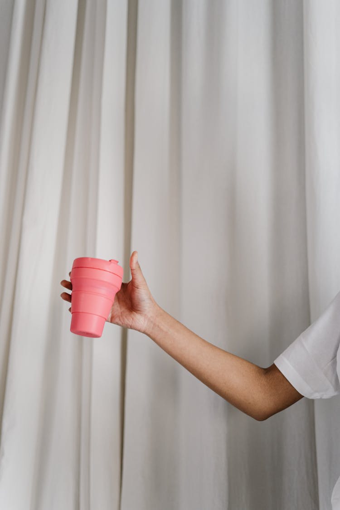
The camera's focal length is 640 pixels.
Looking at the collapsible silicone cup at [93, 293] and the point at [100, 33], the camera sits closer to the collapsible silicone cup at [93, 293].
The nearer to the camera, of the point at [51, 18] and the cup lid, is the cup lid.
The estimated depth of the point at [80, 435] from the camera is 5 feet.
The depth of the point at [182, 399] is 4 feet.
